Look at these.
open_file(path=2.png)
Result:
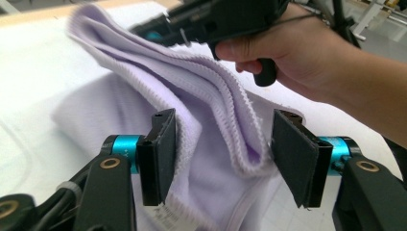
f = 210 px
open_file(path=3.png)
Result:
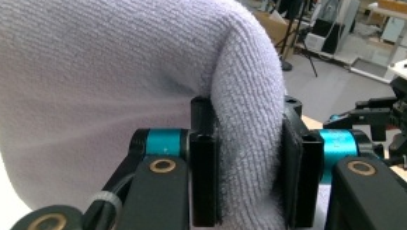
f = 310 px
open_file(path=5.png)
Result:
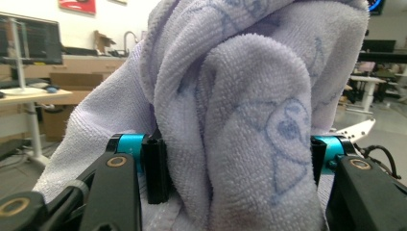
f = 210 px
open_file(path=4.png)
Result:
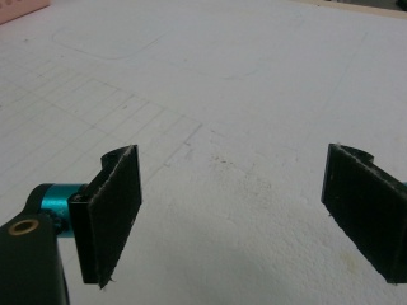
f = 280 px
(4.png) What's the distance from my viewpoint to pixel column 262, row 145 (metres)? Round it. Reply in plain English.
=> Roughly 0.20 meters from the viewpoint.
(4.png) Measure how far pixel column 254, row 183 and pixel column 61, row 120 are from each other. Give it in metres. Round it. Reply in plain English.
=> About 0.17 meters.
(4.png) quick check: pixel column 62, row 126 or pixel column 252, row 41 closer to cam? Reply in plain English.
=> Pixel column 62, row 126, by the look of it.
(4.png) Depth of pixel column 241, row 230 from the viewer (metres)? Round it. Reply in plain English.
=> It's roughly 0.16 meters from the lens.
